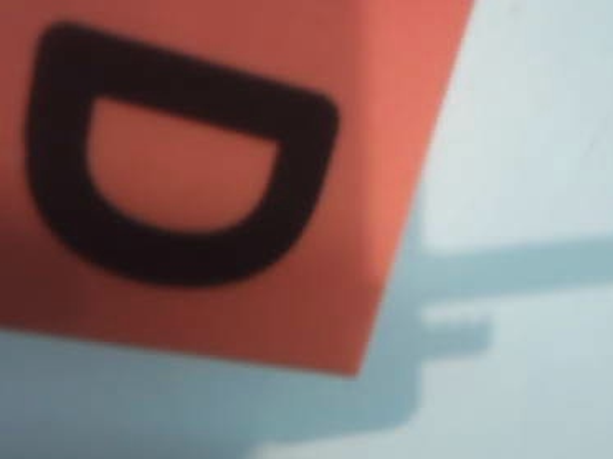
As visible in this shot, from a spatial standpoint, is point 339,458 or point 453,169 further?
point 339,458

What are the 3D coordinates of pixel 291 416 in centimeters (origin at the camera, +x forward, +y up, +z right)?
(15.8, -3.9, -0.3)

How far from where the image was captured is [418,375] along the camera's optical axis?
15.9 cm

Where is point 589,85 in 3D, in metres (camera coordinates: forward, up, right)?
(0.141, 0.028, 0.054)

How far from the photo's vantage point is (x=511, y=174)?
0.476 feet

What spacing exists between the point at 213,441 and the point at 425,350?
0.048 metres

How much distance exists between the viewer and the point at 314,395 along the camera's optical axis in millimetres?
157

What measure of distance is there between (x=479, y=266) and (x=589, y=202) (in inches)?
1.02

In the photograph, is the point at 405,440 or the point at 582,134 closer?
the point at 582,134

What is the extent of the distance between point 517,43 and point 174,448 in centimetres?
10.5

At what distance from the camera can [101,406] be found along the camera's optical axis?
0.151 metres

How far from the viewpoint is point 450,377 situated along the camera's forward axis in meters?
0.160

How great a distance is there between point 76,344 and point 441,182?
76 mm

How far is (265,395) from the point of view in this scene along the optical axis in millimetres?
155

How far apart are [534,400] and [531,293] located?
2.7 centimetres

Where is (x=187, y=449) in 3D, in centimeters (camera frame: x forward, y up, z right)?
(15.7, -4.5, -2.4)

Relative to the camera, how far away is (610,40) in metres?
0.138

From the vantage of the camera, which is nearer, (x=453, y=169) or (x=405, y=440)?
(x=453, y=169)

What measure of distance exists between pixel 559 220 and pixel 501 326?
0.026m

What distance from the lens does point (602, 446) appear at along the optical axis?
0.173 metres

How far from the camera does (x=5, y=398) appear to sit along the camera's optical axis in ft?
0.485
